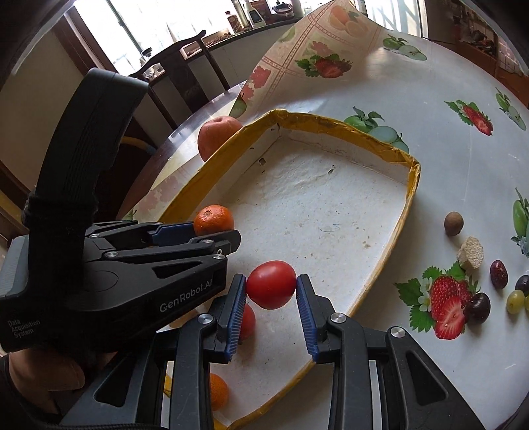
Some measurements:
How about the red tomato seen at (270, 285), does it exceed 0.01 metres across?
[a] Yes
[b] No
[a] Yes
From the camera, how far is the red tomato seen at (270, 285)?
[a] 0.115 metres
[b] 0.202 metres
[a] 0.115 metres
